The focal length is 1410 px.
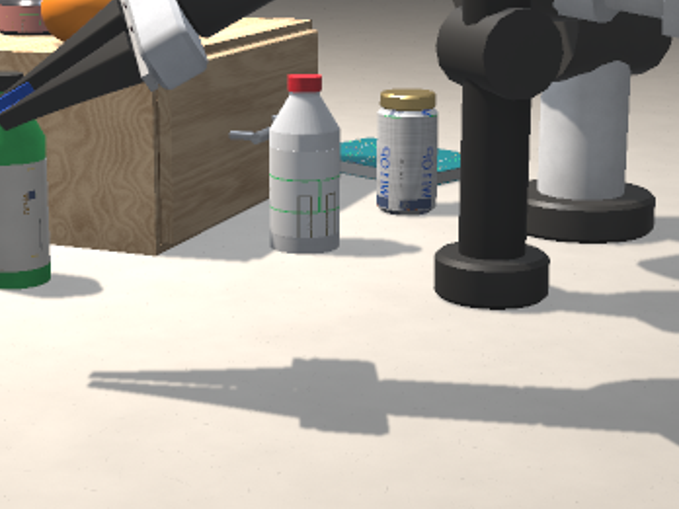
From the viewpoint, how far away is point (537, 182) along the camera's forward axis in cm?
138.6

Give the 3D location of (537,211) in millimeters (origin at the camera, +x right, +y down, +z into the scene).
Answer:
(180, -40, 1302)

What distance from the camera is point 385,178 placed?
4.563 ft

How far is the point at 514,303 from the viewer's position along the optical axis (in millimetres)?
1089

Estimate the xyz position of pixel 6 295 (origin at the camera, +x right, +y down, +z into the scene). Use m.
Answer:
(-0.267, 0.033, 1.114)

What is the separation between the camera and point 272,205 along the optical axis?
1.256m

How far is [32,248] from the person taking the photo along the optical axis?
1129 mm

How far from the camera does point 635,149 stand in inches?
69.03

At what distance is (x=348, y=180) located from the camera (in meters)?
1.561

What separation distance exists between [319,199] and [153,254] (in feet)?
0.506

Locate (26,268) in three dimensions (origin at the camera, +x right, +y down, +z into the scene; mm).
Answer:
(-255, 11, 1130)

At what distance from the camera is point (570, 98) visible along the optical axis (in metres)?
1.291

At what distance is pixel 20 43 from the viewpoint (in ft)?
4.272
